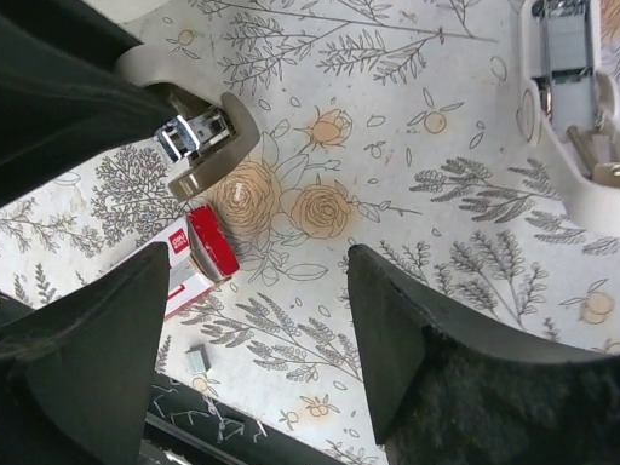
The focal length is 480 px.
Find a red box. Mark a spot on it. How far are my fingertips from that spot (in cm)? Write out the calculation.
Where the fingertips would meet: pixel (257, 257), depth ≈ 14.9 cm
Red box: pixel (207, 241), depth ≈ 23.3 cm
Ahead = object depth - fingertip depth = 23.3 - 14.9 = 8.4 cm
Right of the fingertips ≈ -2.5 cm
Down from the fingertips ≈ 0.3 cm
Total distance = √(ahead² + right² + down²) = √(8.4² + (-2.5)² + 0.3²) = 8.8 cm
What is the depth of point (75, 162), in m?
0.16
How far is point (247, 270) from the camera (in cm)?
24.1
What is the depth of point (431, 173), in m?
0.21
